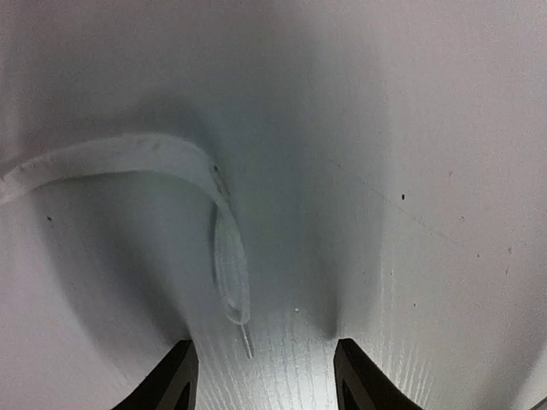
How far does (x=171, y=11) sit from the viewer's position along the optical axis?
0.061 metres

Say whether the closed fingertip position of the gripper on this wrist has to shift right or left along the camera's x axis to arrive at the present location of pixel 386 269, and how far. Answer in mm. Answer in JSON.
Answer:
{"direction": "right", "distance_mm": 40}

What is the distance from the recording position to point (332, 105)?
73 mm

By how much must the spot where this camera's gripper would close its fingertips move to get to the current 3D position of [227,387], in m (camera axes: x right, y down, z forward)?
(-0.015, 0.021, 0.008)

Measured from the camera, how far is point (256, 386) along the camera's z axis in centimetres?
10.3

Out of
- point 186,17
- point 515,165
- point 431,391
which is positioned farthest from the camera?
point 431,391

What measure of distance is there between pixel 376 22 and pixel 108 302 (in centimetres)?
11.9

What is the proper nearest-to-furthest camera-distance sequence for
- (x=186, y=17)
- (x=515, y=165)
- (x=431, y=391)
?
(x=186, y=17)
(x=515, y=165)
(x=431, y=391)

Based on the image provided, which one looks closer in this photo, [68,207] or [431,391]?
[68,207]

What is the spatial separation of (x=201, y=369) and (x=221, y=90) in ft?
0.313

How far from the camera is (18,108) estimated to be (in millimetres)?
63

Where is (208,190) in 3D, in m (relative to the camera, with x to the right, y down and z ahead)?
(-0.016, -0.004, 0.077)

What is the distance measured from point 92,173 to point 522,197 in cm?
15.6

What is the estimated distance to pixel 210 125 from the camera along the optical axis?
72 mm

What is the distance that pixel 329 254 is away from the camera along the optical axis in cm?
8.7

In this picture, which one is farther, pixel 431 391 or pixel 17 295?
pixel 431 391

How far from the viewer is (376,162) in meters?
0.079

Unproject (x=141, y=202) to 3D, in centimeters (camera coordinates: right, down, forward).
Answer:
(-3.5, -0.1, 7.6)

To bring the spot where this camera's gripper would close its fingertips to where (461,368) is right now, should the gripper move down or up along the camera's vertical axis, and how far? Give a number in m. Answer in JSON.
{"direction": "down", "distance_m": 0.037}

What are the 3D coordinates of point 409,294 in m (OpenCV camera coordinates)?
(0.052, 0.032, 0.096)

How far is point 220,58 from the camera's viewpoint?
0.220ft

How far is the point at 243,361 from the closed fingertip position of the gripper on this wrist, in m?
0.011

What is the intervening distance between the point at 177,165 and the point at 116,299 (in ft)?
0.164

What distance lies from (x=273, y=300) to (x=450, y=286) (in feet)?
0.232

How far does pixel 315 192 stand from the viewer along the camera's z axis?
8.0 cm

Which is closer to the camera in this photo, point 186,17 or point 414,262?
point 186,17

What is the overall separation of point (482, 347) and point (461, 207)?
0.094 m
